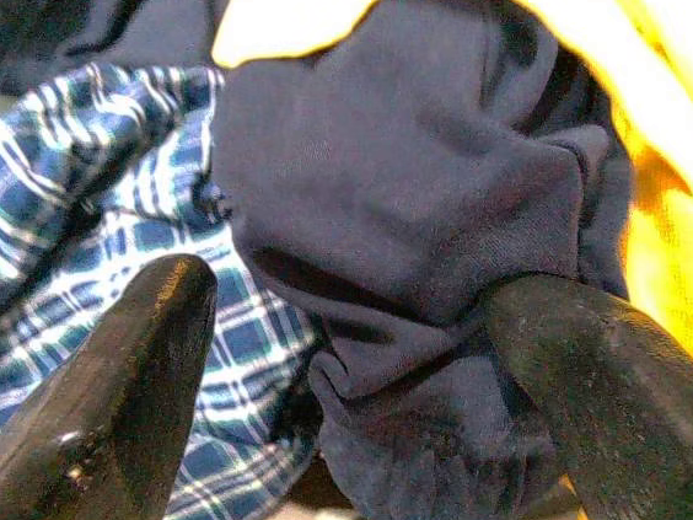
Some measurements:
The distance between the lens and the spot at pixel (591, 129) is 11 cm.
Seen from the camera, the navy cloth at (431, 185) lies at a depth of 10 cm.
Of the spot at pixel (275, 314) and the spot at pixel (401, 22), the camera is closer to the spot at pixel (401, 22).
